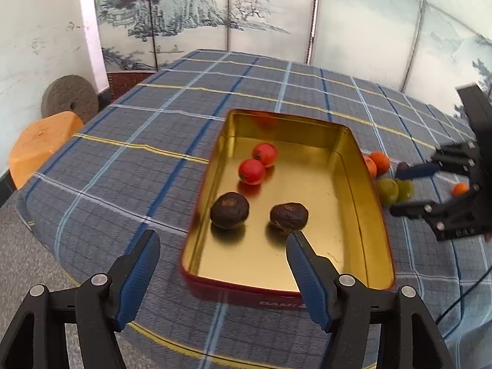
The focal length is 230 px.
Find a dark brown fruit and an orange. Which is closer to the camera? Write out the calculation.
Dark brown fruit: pixel (230, 211), depth ≈ 21.4 cm
Orange: pixel (381, 162), depth ≈ 26.7 cm
Depths: 21.4 < 26.7
Closer to the camera: dark brown fruit
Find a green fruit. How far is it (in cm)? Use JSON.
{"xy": [388, 190], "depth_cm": 22.9}
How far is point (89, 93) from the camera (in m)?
1.40
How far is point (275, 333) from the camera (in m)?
0.16
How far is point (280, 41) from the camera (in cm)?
95.3
